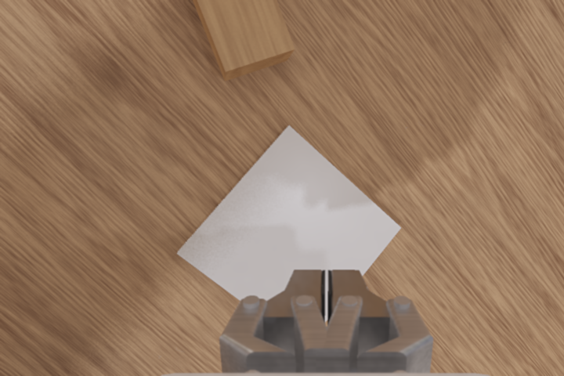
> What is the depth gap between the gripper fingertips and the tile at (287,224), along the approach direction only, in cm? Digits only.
6.1
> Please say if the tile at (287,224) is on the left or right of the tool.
left
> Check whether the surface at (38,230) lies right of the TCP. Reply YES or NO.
NO
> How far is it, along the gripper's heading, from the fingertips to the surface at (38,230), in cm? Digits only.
3.9
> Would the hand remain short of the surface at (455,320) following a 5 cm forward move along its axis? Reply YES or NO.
YES
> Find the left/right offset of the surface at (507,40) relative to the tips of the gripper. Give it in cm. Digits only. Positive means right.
10.2
